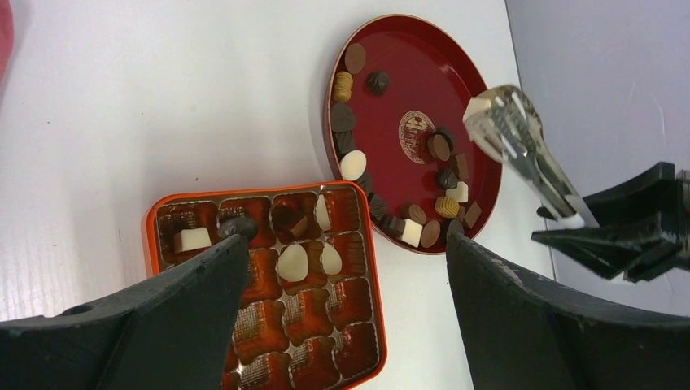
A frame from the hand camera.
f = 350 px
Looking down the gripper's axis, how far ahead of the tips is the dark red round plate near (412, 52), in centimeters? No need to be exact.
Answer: 37 centimeters ahead.
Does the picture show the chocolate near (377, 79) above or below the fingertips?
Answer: In the picture, the chocolate near (377, 79) is above the fingertips.
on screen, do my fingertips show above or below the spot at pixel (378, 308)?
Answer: The fingertips appear above the spot at pixel (378, 308) in the photo.
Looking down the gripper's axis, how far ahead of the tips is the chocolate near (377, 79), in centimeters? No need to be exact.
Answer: 29 centimeters ahead.
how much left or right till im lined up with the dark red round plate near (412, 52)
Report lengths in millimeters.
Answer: Best guess: 88 millimeters to the right.
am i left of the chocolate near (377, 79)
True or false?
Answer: true
